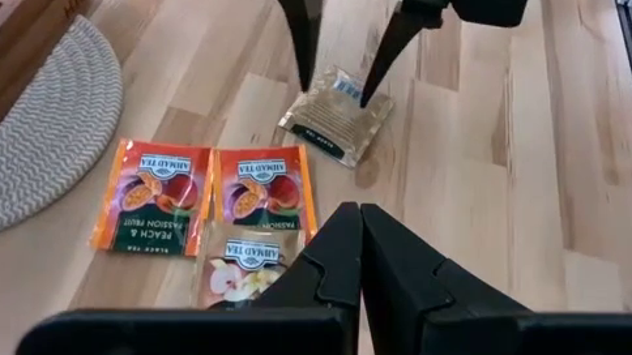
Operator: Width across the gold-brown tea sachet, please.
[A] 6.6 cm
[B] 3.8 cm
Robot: A
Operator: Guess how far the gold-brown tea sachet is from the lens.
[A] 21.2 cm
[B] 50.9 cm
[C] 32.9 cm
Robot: C
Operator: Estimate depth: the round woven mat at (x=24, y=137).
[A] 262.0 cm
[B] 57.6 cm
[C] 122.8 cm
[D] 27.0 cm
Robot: D
